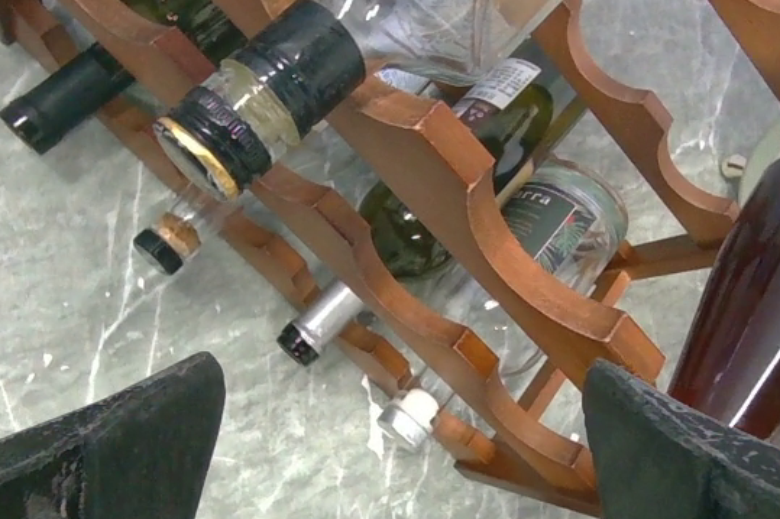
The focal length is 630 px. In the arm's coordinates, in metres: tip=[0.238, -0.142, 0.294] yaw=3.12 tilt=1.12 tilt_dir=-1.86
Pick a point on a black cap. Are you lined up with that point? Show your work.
Black cap: at (154, 246)
Going straight down, the gripper lands at: (207, 379)
Error right in the image ≈ -0.042 m
Error up in the image ≈ 0.070 m
Image right, in the arm's axes = (cos(yaw), sin(yaw)) = (cos(3.12), sin(3.12)) = (-1.000, 0.022)
Image up, in the arm's axes = (-sin(yaw), cos(yaw)) = (-0.022, -1.000)
Move = error right · image right + error up · image up = -0.042 · (-1.000, 0.022) + 0.070 · (-0.022, -1.000) = (0.040, -0.071) m
Target = tip + move = (0.238, -0.142) + (0.040, -0.071) = (0.278, -0.213) m
Distance to move = √(0.040² + (-0.071)²) = 0.081 m
Lined up (within 0.02 m)? 0.081 ≥ 0.02, so no
